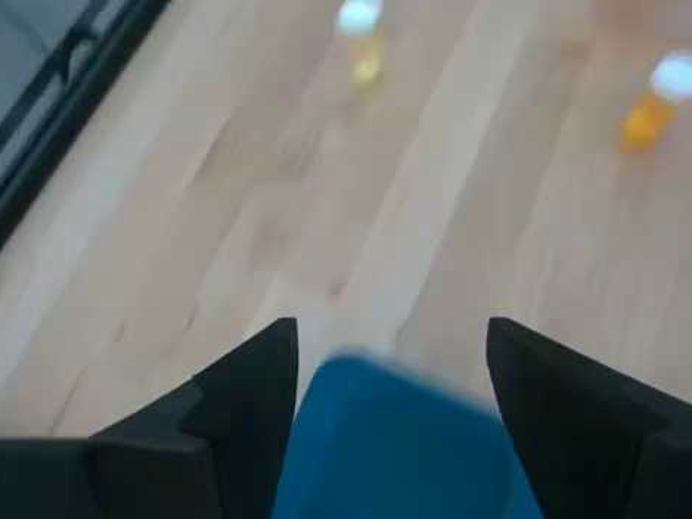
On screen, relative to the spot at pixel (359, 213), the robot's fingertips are lower.
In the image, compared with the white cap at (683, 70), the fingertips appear lower.
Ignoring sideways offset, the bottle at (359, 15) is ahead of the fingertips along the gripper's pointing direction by 9.6 inches.
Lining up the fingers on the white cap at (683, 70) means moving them 6.9 inches to the right and 2.5 inches up.
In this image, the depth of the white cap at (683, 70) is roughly 10.4 inches.
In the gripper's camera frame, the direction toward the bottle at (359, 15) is up.
